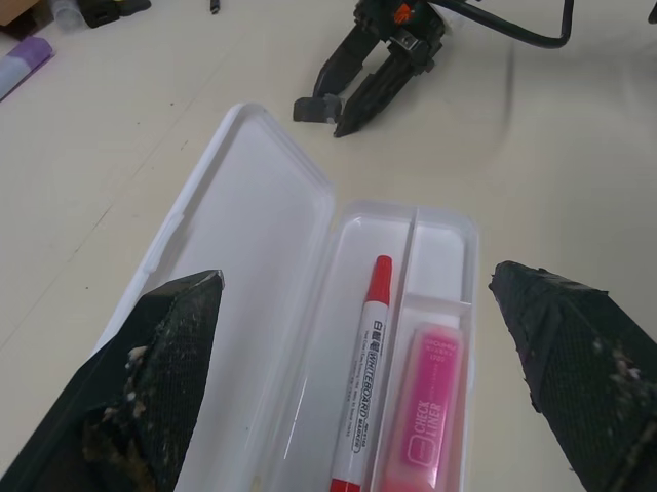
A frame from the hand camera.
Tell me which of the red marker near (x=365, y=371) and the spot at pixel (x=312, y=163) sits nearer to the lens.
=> red marker near (x=365, y=371)
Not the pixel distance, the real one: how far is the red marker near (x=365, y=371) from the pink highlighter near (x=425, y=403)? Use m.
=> 0.032
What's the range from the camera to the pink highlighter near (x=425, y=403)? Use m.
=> 0.189
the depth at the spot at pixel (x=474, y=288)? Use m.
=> 0.225
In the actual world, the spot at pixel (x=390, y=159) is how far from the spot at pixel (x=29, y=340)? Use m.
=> 0.261
